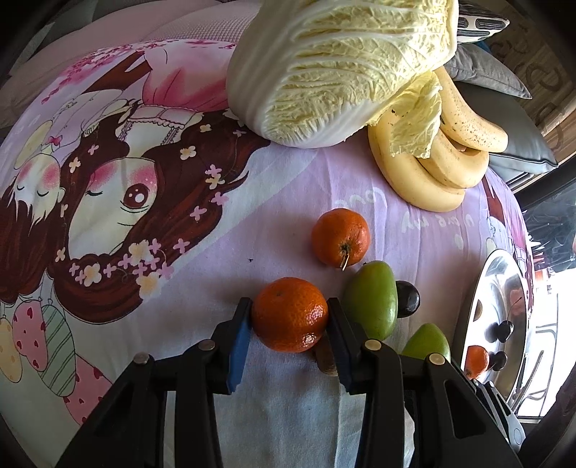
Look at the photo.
Depth reading at the cartoon-print cloth seen at 180,252?
126 mm

How far from the camera would you say the tangerine seen at 290,314 is?
99 mm

What depth would a depth sensor at the camera report for the green mango seen at 371,297?
117 mm

Give the depth of the dark plum seen at 408,299 relative to the camera.
138 mm

Depth estimate for point 144,110, please.
140 mm

